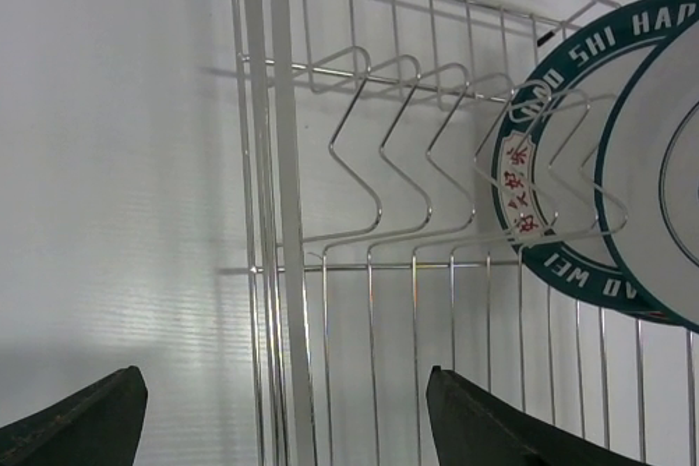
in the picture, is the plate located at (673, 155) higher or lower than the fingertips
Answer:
higher
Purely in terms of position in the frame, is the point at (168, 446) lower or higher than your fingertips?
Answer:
lower
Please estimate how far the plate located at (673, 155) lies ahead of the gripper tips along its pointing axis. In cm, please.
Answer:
18.2 cm
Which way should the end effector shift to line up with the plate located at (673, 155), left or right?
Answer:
right
